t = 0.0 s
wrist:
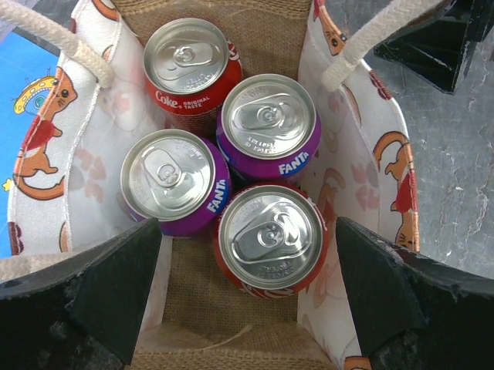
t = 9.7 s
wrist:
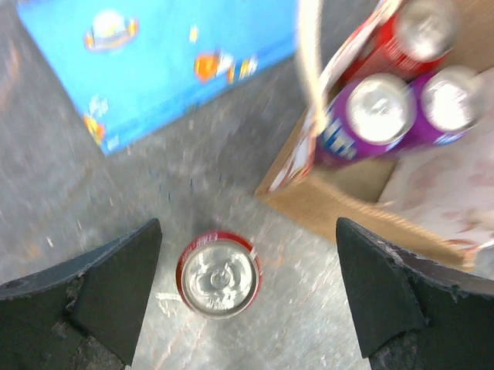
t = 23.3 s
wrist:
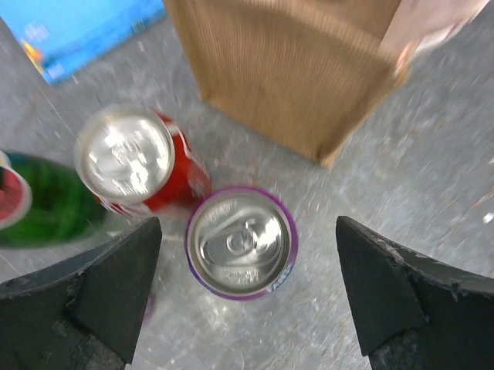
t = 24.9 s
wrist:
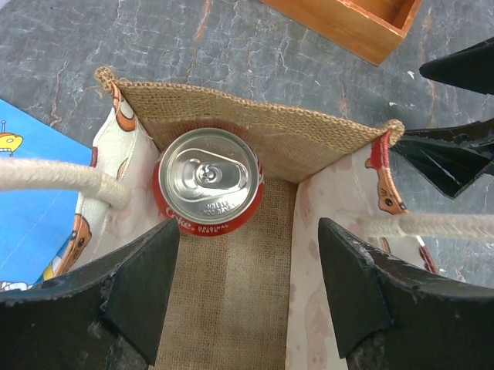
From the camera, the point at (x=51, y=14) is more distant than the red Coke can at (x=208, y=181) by 0.13 metres.
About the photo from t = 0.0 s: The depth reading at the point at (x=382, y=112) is 0.15 metres.
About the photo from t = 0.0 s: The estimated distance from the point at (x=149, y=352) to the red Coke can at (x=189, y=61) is 0.16 metres.
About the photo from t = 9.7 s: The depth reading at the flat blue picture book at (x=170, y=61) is 0.33 metres.
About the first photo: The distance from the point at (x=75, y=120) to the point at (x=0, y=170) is 0.20 metres.
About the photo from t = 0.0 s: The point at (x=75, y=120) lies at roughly 0.16 metres from the camera.
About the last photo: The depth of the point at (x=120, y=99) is 0.13 metres.
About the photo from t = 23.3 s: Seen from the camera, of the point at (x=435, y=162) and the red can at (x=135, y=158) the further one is the point at (x=435, y=162).
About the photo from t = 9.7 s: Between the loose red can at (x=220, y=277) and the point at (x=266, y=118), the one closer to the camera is the loose red can at (x=220, y=277).
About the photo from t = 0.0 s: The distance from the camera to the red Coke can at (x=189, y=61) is 0.18 metres.
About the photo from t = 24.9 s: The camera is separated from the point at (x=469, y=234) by 0.12 metres.
